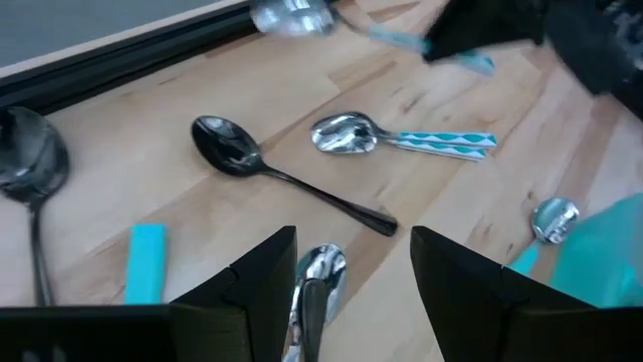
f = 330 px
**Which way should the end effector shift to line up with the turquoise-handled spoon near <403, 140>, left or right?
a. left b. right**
b

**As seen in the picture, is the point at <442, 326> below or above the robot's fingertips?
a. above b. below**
b

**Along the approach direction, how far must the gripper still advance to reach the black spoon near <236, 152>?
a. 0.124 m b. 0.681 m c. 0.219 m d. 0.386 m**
a

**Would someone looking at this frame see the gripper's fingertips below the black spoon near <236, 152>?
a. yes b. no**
a

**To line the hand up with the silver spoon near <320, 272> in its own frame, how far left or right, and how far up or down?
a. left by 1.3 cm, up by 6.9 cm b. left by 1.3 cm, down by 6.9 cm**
b

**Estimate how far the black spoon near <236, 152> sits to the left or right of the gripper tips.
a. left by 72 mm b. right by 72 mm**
a

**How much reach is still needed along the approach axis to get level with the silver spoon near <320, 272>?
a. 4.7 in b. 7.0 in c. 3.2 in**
c

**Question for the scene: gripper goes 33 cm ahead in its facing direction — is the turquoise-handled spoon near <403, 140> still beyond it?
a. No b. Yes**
a

